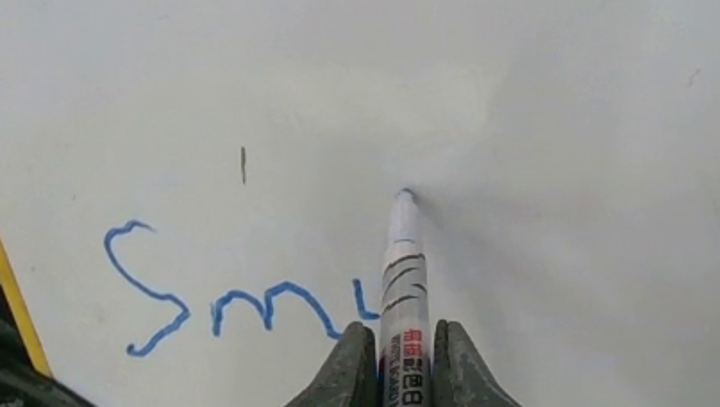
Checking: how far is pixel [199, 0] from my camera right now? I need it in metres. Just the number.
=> 0.207
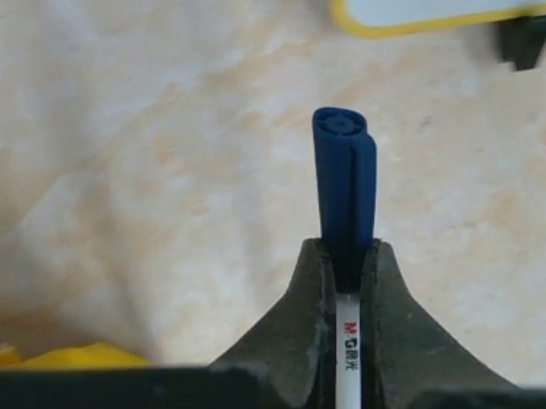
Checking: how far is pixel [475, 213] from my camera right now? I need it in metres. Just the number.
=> 0.312
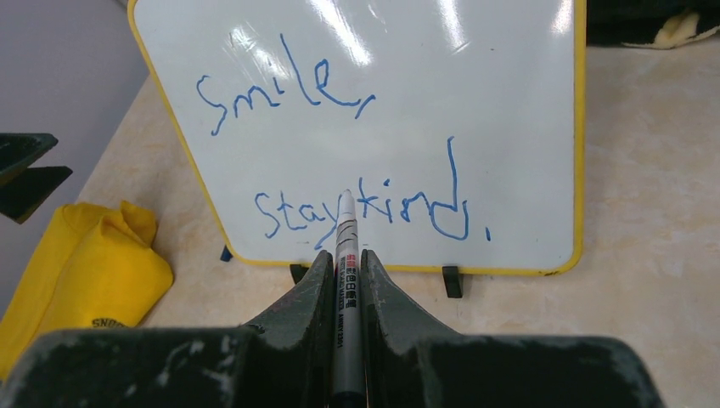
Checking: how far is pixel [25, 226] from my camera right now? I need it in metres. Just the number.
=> 0.670
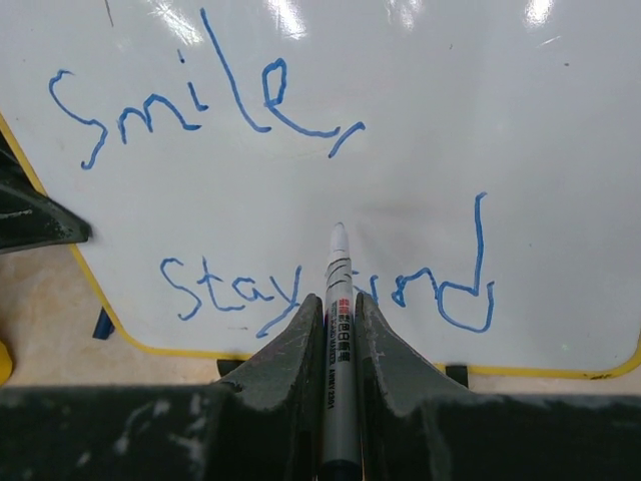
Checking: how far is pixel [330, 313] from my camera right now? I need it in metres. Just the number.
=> 0.128
